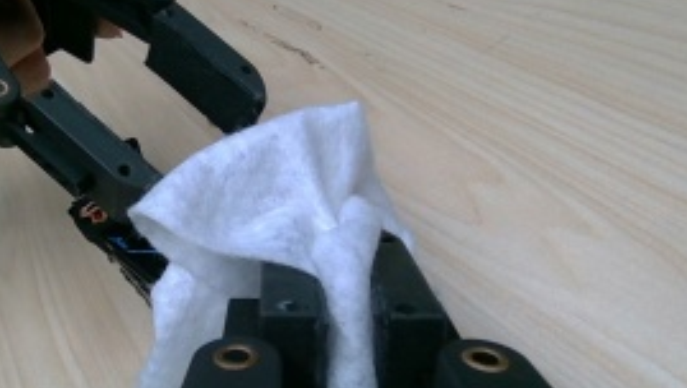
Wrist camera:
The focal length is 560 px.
Operator: how much further is the spot at pixel 1,284 than the spot at pixel 310,159 from the cam
[centimetres]
Robot: 14.0
Operator: Out of the spot at pixel 476,167 and the spot at pixel 162,297, which one is the farther away?
Robot: spot at pixel 476,167
Operator: Which would the camera see as farther away: the spot at pixel 412,26 or the spot at pixel 519,215?
Robot: spot at pixel 412,26
Operator: How far away from the viewer does the spot at pixel 667,353 sit? [centimetres]
Robot: 16.7
